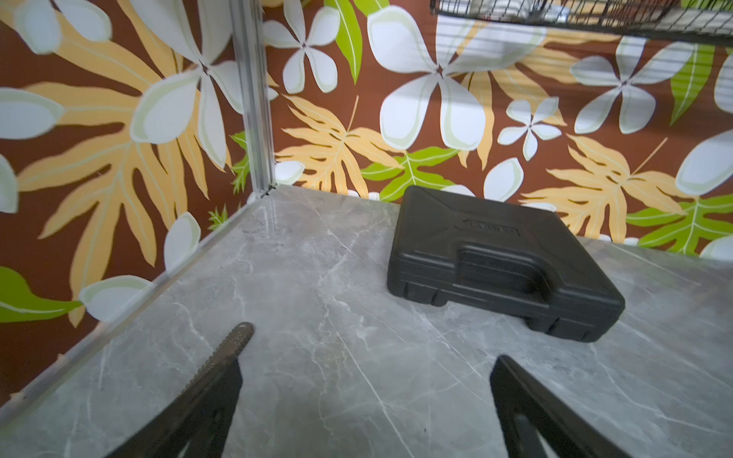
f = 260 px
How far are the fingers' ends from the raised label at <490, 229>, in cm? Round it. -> 28 cm, roughly.
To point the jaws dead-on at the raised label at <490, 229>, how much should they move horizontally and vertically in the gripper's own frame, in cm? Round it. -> It's 16 cm to the right and 6 cm down in the gripper's frame.
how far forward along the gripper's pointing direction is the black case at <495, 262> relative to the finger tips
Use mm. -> 183 mm in the pointing direction.
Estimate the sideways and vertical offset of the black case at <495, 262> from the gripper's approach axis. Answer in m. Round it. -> In the gripper's frame, pointing the fingers straight at the black case at <495, 262> calls for a shift of 0.15 m to the right and 0.08 m down.
